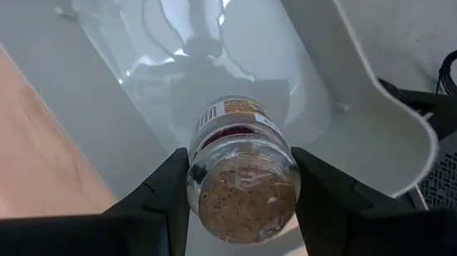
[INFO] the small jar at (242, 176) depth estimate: 0.077 meters
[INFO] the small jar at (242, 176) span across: 0.034 meters
